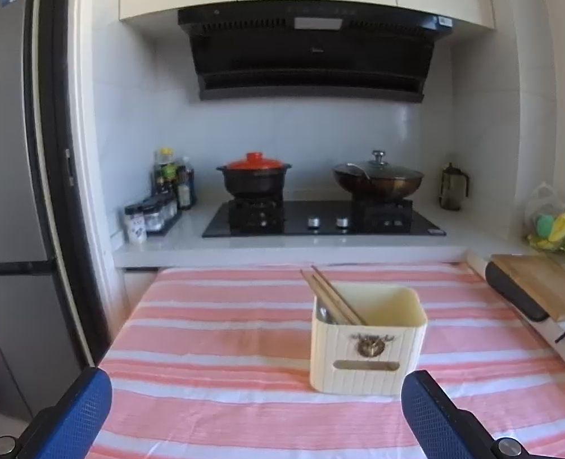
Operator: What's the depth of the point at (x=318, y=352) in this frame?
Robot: 45.5 cm
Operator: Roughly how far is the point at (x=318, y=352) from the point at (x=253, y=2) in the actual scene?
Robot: 98.3 cm
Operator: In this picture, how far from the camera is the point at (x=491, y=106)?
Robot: 104.1 cm
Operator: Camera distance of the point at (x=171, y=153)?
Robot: 130.7 cm
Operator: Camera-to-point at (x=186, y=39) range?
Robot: 125.2 cm
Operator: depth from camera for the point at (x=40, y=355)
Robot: 93.7 cm
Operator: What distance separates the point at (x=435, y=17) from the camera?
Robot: 90.7 cm
